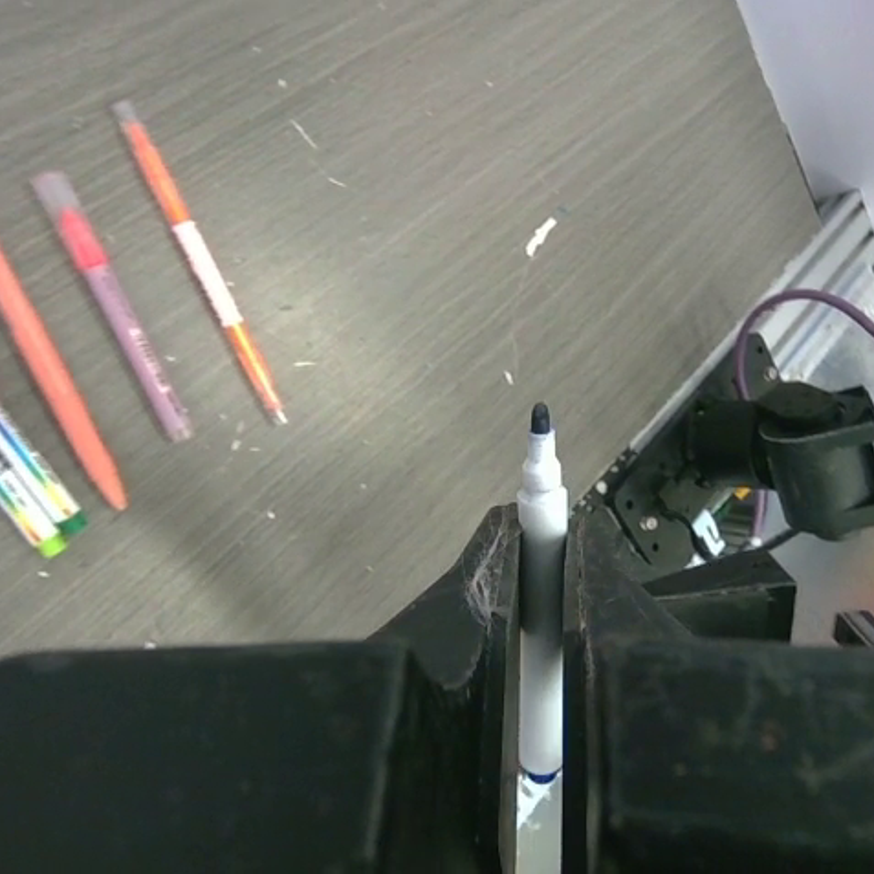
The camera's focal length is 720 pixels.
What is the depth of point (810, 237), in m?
0.623
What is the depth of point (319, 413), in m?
0.365
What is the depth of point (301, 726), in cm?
3.3
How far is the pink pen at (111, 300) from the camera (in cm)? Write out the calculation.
Physical size ≈ 11.9 cm
Edge pixels: (44, 172), (184, 439)
Size in pixels = √((184 − 44)² + (439 − 172)²) = 301 px
Depth = focal length × physical size / size in pixels = 720 × 11.9 / 301 = 28.5 cm
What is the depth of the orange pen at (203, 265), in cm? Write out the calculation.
Physical size ≈ 15.3 cm
Edge pixels: (119, 102), (283, 422)
Size in pixels = √((283 − 119)² + (422 − 102)²) = 360 px
Depth = focal length × physical size / size in pixels = 720 × 15.3 / 360 = 30.6 cm
